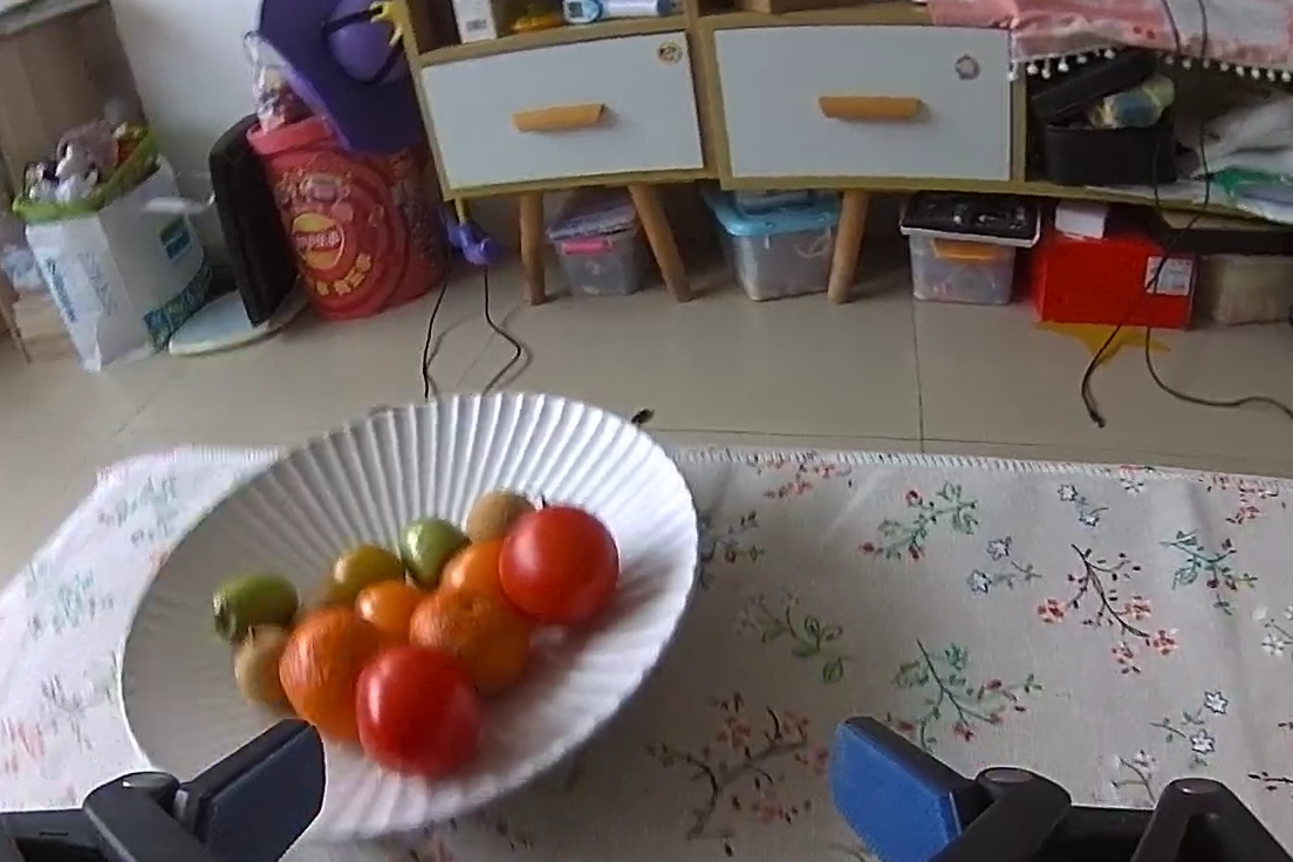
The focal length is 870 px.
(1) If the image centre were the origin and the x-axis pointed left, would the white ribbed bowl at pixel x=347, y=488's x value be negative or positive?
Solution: positive
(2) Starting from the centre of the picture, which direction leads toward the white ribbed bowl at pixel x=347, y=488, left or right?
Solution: left
